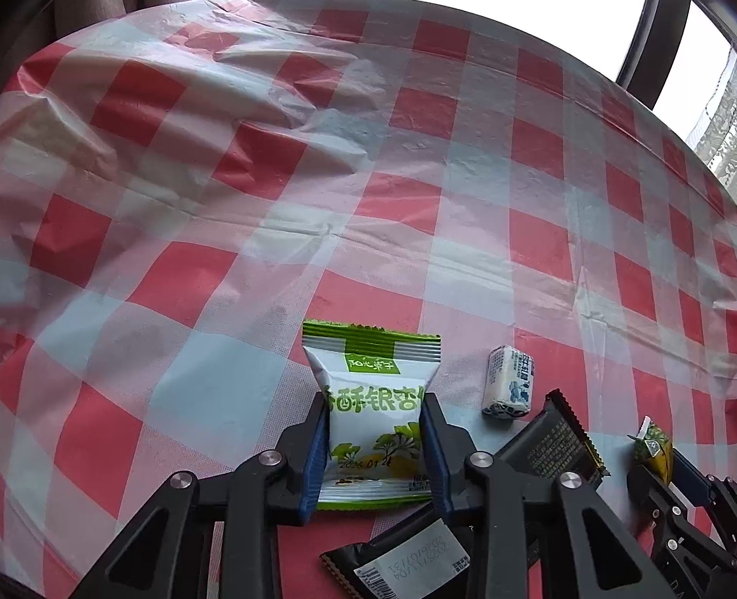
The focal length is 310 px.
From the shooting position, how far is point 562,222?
0.704ft

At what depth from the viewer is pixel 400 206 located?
20.9cm

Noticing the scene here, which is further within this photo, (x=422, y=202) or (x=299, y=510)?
(x=422, y=202)

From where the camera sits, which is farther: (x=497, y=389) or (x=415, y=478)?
(x=497, y=389)

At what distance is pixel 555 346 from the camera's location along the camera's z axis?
159 mm

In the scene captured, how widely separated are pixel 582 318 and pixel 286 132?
0.258m

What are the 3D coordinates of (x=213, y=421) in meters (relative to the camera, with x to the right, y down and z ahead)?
(-0.068, 0.052, 0.114)

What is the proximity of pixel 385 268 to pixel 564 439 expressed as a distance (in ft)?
0.435

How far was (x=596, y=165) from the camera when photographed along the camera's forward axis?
22.6cm

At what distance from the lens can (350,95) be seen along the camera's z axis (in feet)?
0.769

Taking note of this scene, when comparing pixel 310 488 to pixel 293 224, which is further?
pixel 293 224

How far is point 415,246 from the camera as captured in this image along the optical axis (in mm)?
189

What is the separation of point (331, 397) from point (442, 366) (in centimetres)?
6.5

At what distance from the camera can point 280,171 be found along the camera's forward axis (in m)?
0.211

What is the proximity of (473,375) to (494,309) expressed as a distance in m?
0.047

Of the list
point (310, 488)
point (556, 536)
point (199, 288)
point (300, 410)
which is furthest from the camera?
point (199, 288)

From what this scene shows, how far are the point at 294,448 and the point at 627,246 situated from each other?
313mm

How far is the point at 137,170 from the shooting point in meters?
0.154

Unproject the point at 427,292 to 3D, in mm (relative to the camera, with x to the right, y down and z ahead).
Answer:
(33, -4, 169)

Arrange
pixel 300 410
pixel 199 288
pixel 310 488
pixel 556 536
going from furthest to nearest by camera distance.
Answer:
1. pixel 199 288
2. pixel 300 410
3. pixel 310 488
4. pixel 556 536

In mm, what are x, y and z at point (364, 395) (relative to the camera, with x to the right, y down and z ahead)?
(-2, 34, 104)

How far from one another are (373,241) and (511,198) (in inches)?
5.08

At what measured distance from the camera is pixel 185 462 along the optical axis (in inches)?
3.96
